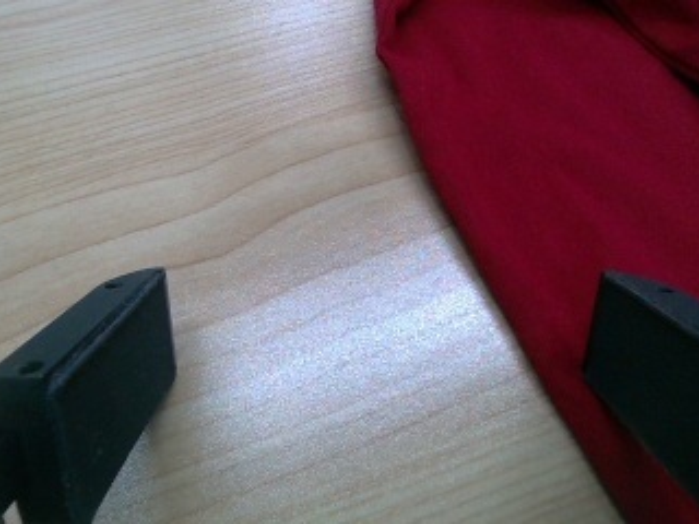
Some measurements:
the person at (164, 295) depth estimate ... not in frame
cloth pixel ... (584, 143)
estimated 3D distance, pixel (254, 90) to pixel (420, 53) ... 5.1 cm
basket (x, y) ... no basket visible
